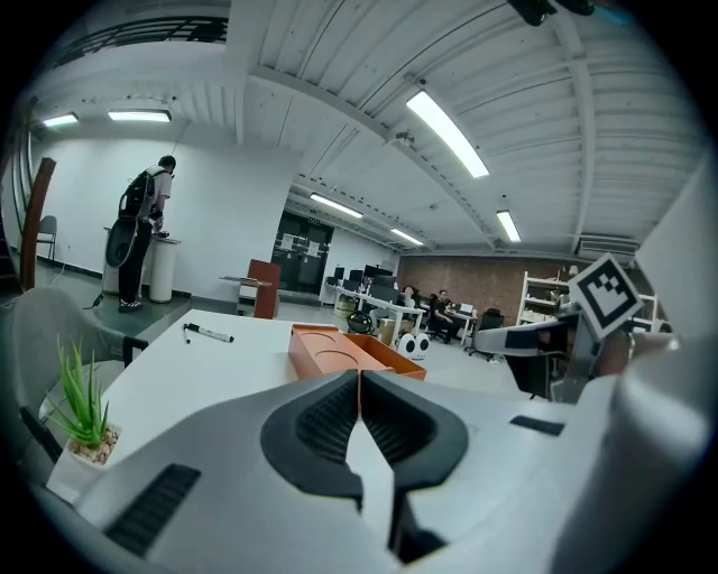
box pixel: (336, 350)
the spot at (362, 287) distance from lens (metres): 3.75
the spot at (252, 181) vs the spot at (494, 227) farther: spot at (494, 227)
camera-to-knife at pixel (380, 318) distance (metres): Knife not visible.
